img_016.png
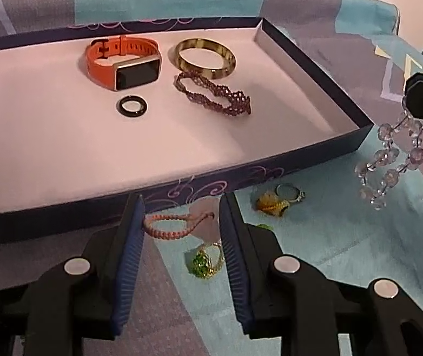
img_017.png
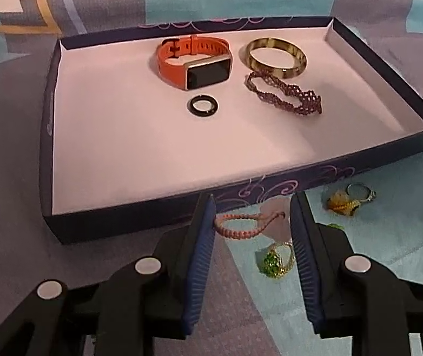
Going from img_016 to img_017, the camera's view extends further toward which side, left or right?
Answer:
Left.
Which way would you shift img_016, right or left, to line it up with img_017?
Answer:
Right.
